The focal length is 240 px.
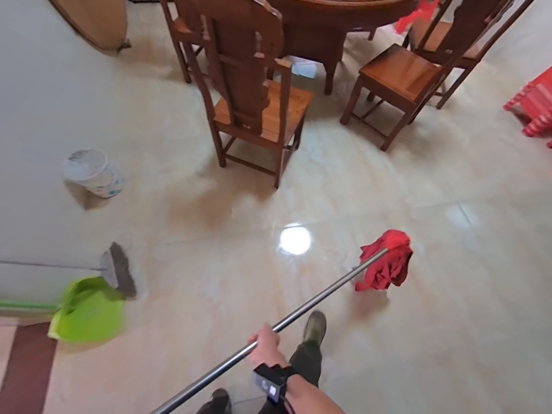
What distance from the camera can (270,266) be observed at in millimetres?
1349

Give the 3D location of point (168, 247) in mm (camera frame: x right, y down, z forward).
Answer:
(-640, 241, 1403)

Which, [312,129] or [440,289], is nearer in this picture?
[440,289]

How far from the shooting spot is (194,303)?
1246 mm

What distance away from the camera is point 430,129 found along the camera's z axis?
74.88 inches

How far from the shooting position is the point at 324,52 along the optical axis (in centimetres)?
176.9

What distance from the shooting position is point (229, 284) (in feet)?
4.280

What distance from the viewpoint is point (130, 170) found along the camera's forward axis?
1.473 m

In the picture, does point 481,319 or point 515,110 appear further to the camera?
point 515,110

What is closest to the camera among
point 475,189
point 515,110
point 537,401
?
point 537,401

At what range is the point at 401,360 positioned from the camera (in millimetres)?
1250

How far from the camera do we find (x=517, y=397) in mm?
1137

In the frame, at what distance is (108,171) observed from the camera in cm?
135.8

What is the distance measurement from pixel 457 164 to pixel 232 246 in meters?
1.950

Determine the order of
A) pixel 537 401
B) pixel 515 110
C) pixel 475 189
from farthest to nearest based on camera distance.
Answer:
1. pixel 515 110
2. pixel 475 189
3. pixel 537 401

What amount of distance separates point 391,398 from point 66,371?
1512mm

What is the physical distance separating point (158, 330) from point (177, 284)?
22.9 centimetres

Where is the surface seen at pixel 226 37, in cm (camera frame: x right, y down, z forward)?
(-17.6, -60.0, 83.7)

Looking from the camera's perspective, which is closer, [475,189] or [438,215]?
[438,215]

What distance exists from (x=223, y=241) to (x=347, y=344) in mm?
895

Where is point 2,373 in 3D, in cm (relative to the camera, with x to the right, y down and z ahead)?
(-121.2, 73.7, 104.5)

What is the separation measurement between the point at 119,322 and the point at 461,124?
2.849 meters

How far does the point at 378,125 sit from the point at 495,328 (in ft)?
4.993
